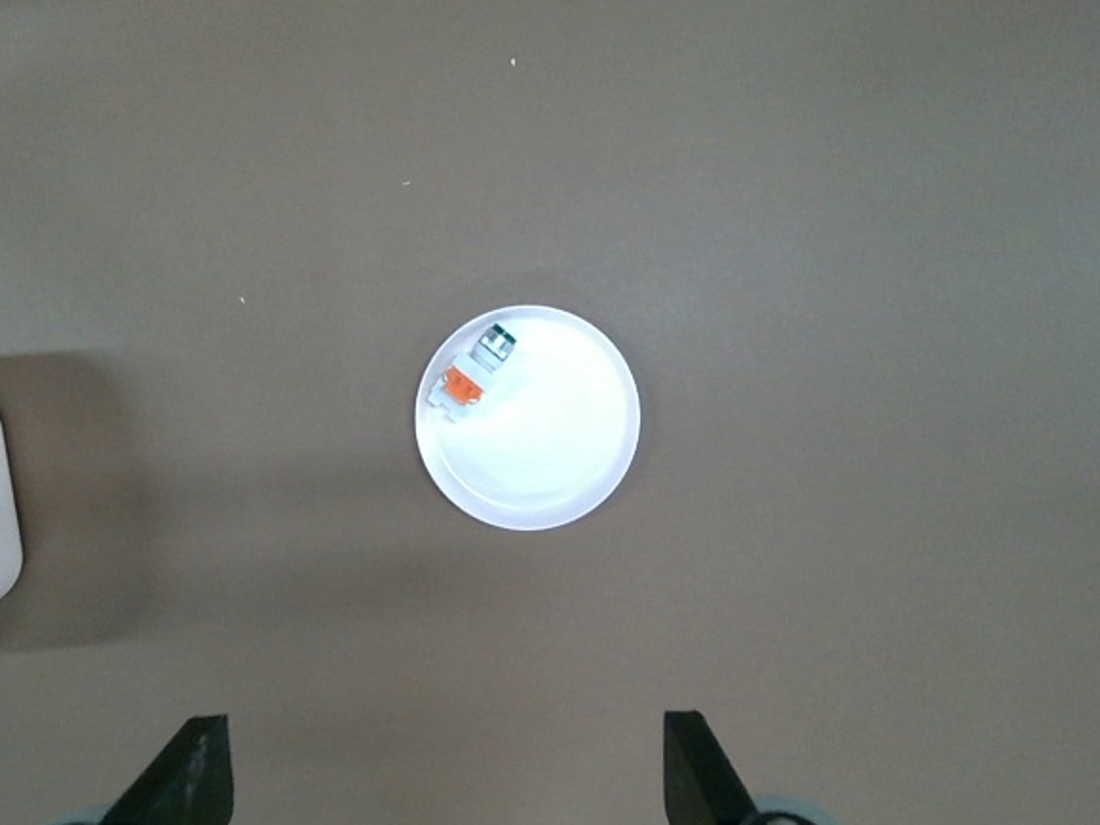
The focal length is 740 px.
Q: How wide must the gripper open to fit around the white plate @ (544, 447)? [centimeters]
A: Close to 18.3 cm.
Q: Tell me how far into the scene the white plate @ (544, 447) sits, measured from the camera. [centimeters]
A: That's 62.1 cm.
